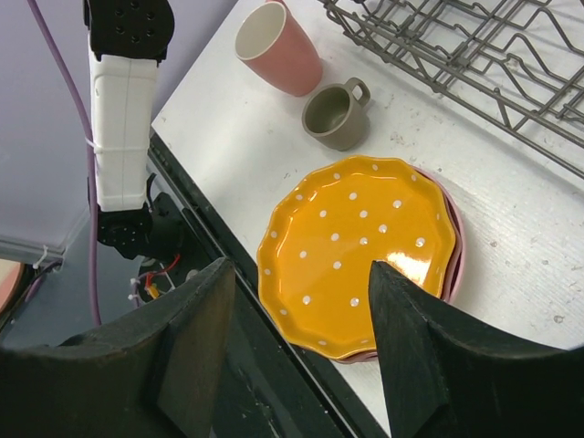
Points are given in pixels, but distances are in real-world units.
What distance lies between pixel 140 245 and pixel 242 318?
0.559ft

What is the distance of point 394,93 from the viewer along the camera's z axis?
0.460 metres

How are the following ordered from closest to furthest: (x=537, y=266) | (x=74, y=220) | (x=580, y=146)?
1. (x=580, y=146)
2. (x=537, y=266)
3. (x=74, y=220)

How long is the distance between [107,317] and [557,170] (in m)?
0.660

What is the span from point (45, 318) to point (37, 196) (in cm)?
23.5

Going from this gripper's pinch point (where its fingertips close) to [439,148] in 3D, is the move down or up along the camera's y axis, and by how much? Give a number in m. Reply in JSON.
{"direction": "up", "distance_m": 0.092}

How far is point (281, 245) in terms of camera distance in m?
0.424

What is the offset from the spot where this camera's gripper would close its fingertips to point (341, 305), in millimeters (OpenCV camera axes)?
(42, 61, 211)

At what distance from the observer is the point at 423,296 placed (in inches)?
4.08

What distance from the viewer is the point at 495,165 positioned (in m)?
0.369

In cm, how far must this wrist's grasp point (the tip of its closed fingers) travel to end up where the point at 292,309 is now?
24.6

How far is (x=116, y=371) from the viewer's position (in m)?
0.058

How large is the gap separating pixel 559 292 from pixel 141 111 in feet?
1.379

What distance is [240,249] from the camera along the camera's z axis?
53.4 cm

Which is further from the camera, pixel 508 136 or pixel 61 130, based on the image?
pixel 61 130

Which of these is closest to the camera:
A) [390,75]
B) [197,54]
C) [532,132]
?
[532,132]

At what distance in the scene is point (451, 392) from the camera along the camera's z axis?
0.213 ft

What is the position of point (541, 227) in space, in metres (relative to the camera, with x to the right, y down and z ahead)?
(0.216, 0.008, 0.331)

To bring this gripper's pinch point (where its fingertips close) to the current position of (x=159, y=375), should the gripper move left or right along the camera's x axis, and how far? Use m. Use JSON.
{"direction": "left", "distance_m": 0.028}

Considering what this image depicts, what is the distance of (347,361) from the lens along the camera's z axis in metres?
0.331

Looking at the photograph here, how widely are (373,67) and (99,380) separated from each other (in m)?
0.502

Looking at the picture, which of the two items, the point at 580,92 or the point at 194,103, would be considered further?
the point at 194,103

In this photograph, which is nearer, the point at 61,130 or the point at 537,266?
the point at 537,266

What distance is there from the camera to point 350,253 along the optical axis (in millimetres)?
376

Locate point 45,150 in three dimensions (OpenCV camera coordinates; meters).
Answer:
(-0.434, -0.121, 0.711)

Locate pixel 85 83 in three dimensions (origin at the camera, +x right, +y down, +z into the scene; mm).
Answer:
(-351, -230, 683)

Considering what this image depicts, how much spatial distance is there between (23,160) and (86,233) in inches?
6.62
